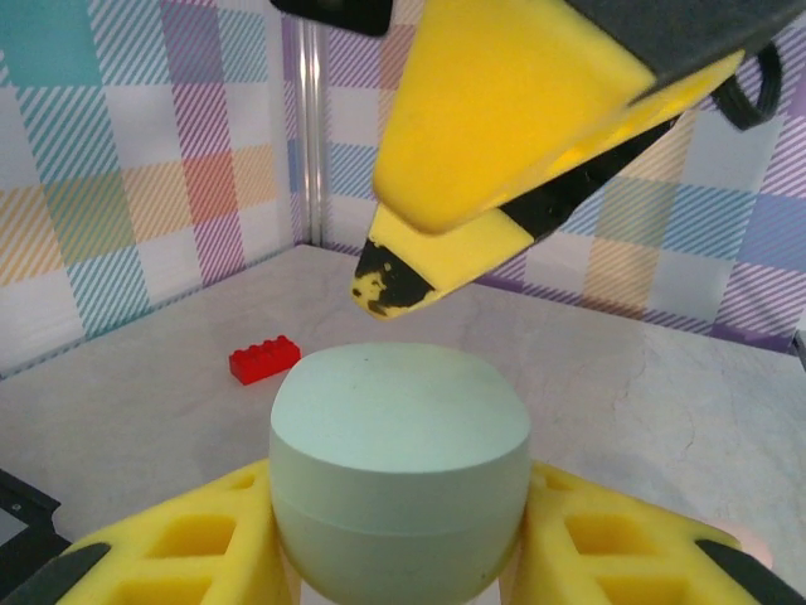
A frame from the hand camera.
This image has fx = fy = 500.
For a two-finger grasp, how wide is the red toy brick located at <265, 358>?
3 centimetres

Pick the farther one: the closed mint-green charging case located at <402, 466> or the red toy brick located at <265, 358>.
the red toy brick

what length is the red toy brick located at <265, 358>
7 centimetres

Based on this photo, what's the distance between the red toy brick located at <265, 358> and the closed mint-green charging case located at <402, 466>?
45 centimetres

